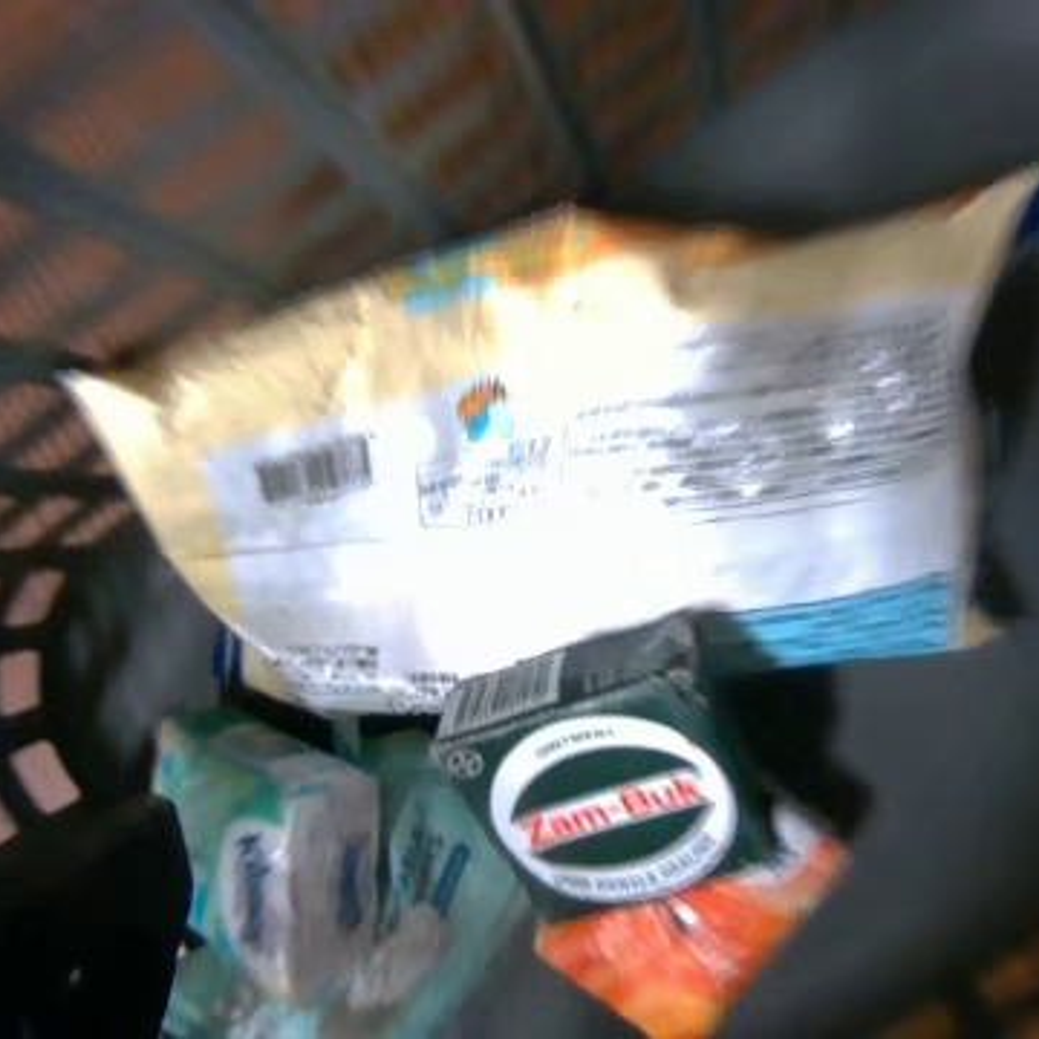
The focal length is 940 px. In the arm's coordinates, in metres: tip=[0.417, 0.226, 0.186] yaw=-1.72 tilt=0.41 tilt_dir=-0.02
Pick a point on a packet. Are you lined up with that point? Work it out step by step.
Packet: pixel (518, 451)
Where the gripper would land: (652, 652)
Gap right in the image ≈ -0.031 m
Gap up in the image ≈ 0.043 m
Image right, in the arm's axes = (cos(yaw), sin(yaw)) = (cos(-1.72), sin(-1.72)) = (-0.149, -0.989)
Image up, in the arm's axes = (-sin(yaw), cos(yaw)) = (0.989, -0.149)
Move = gap right · image right + gap up · image up = -0.031 · (-0.149, -0.989) + 0.043 · (0.989, -0.149) = (0.047, 0.024) m
New position = tip + move = (0.417, 0.226) + (0.047, 0.024) = (0.464, 0.250) m
Distance to move = √(0.047² + 0.024²) = 0.053 m
Lined up (within 0.02 m)? 0.053 ≥ 0.02, so no
